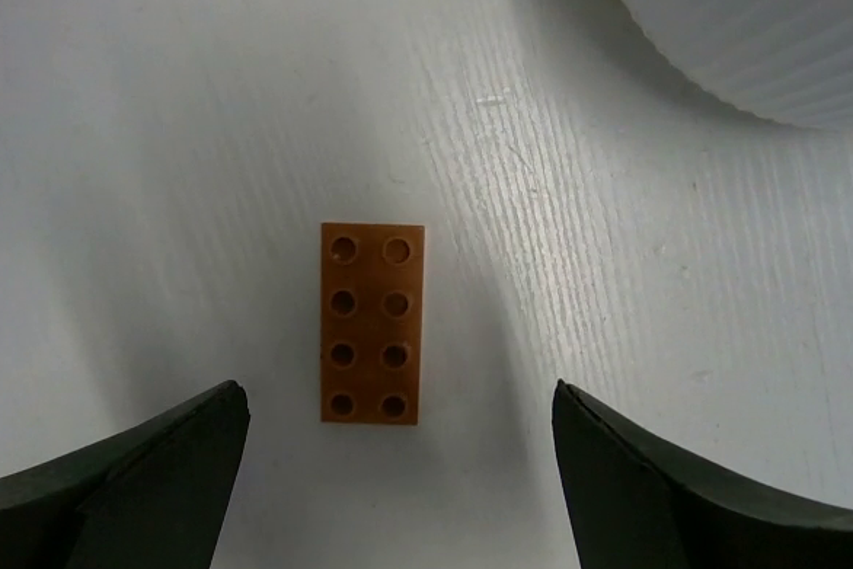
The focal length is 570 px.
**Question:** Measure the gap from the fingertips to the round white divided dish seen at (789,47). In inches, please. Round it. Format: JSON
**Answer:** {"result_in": 5}

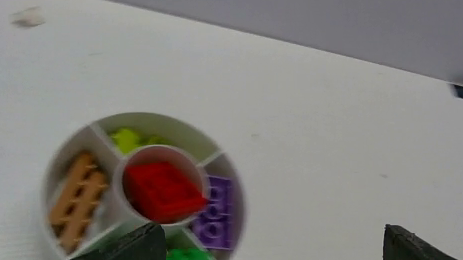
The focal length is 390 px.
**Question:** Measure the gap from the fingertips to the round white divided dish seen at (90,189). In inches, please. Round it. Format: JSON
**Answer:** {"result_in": 8}

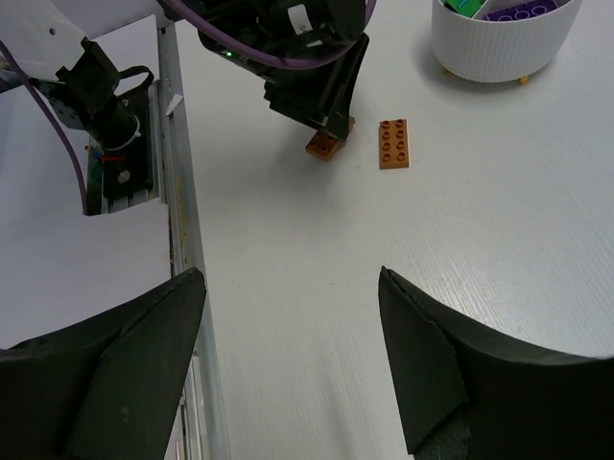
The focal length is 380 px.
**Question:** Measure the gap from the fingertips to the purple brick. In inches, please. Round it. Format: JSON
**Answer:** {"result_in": 16}

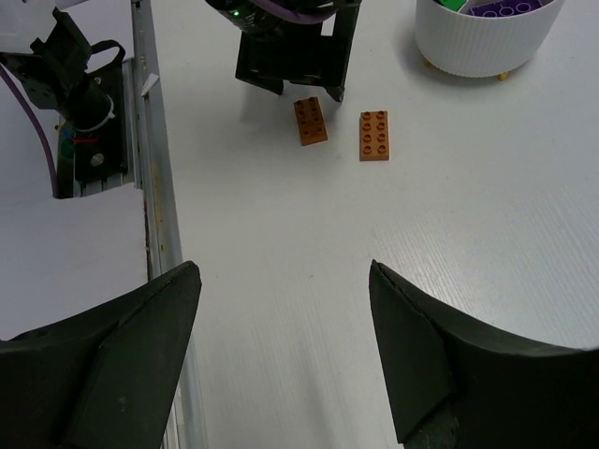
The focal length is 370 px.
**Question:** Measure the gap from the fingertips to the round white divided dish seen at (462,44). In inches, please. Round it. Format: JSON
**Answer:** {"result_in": 14}

